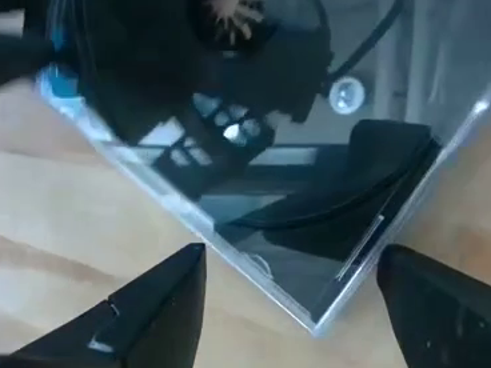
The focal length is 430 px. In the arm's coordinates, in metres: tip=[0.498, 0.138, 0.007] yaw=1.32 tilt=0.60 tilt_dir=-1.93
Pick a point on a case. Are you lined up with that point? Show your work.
Case: at (322, 318)
Going straight down, the gripper lands at: (320, 258)
Gap right in the picture ≈ 0.001 m
Gap up in the picture ≈ -0.018 m
Picture right, in the arm's axes = (cos(yaw), sin(yaw)) = (cos(1.32), sin(1.32)) = (0.248, 0.969)
Picture up, in the arm's axes = (-sin(yaw), cos(yaw)) = (-0.969, 0.248)
Move = gap right × picture right + gap up × picture up = 0.001 × (0.248, 0.969) + (-0.018) × (-0.969, 0.248) = (0.018, -0.003) m
Target = tip + move = (0.498, 0.138) + (0.018, -0.003) = (0.516, 0.135) m
Distance to move = √(0.018² + (-0.003)²) = 0.018 m
Lined up (within 0.02 m)? 0.018 < 0.02, so yes
